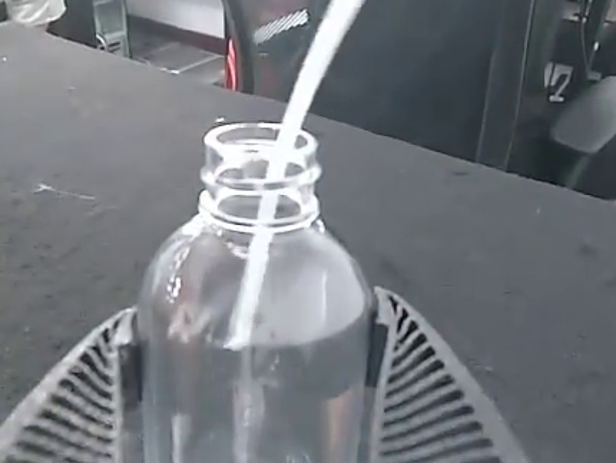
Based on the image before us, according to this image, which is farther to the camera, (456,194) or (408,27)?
(408,27)

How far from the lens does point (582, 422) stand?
0.871ft

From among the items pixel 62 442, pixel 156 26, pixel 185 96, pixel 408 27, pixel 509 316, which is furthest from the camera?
pixel 156 26

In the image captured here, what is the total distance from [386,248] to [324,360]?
0.795 feet

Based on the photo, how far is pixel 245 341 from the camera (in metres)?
0.111

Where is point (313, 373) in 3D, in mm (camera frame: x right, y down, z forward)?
(1, 25, 115)

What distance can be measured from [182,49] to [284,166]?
2.472 m

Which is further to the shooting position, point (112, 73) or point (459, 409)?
point (112, 73)

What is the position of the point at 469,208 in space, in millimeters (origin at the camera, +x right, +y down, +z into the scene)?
(95, -14, 387)

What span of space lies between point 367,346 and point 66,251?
0.267 metres

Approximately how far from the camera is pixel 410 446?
0.312 ft

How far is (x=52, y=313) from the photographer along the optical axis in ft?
1.017

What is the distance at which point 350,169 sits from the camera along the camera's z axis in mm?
420

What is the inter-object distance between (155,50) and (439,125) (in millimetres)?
1888

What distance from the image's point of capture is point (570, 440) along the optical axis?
25.8 cm

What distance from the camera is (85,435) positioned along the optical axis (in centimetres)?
9.5

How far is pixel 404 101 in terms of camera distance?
78.1cm
